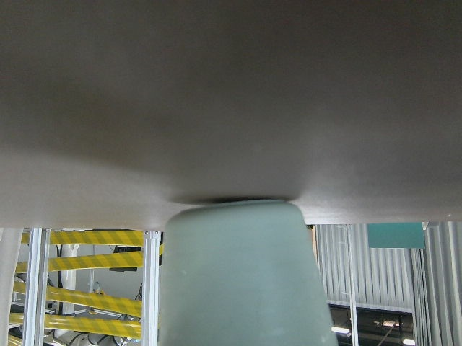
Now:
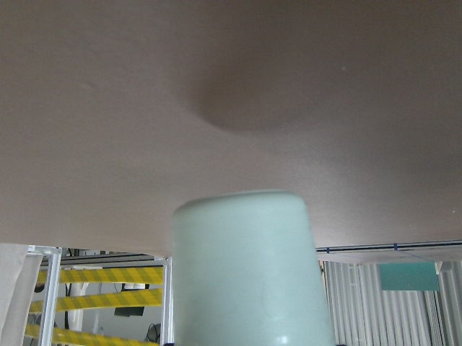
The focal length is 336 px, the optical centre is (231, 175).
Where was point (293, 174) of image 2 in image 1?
hidden
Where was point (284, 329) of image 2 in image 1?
moved
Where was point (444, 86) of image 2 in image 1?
out of view
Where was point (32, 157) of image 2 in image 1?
out of view
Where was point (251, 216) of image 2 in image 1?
moved
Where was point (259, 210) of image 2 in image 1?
moved
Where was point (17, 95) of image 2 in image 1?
out of view
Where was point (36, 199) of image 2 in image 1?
out of view
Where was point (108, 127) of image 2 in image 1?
out of view
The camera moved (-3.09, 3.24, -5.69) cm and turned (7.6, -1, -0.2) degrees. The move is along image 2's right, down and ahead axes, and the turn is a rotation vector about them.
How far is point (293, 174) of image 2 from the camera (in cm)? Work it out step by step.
In image 1: hidden, so can't triangulate
Depth by eye: about 21.3 cm
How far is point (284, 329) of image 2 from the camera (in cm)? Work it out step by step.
In image 1: it moved, so can't triangulate
Depth by eye: about 7.9 cm
